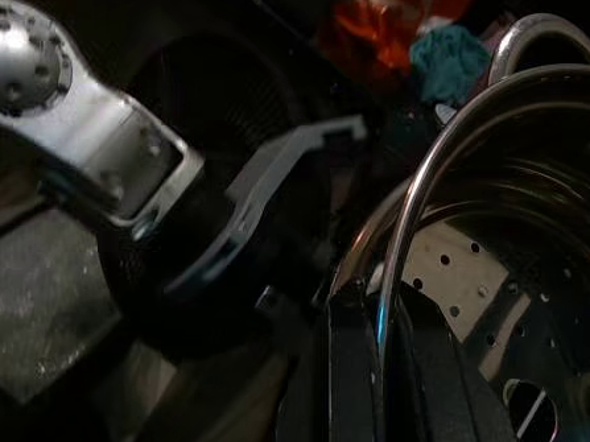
Taking pixel <333, 309> as the reference, how far behind it is pixel <79, 108> in depth, in inches? Just the number. 6.4
Let me know whether pixel <522, 323> is farther from the camera than 9 inches. Yes or no? no
Which one is closer up, pixel <151, 417> or pixel <112, 206>? pixel <112, 206>
Looking at this photo, would you say pixel <371, 407> is nearer to the camera than pixel <152, 409>? Yes or no? yes
How far do you reckon pixel <152, 409> is from pixel <522, 323>, in inches? Just the number. 33.2
Straight-line distance, pixel <371, 407> to pixel <333, 309>, in inches? Just the number. 0.7
